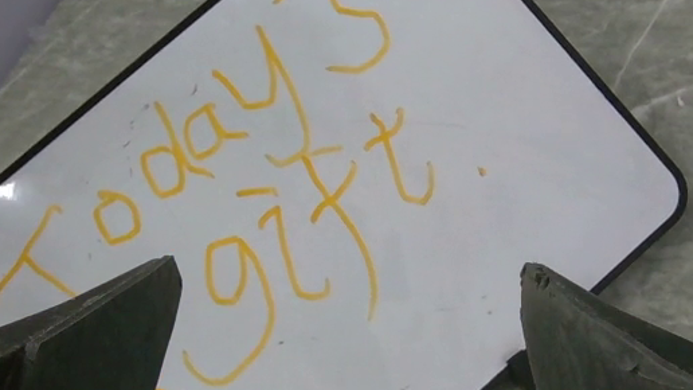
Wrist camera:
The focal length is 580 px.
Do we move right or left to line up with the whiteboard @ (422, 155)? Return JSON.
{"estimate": "right"}
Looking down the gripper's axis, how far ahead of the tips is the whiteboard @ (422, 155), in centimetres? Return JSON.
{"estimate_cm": 17.6}
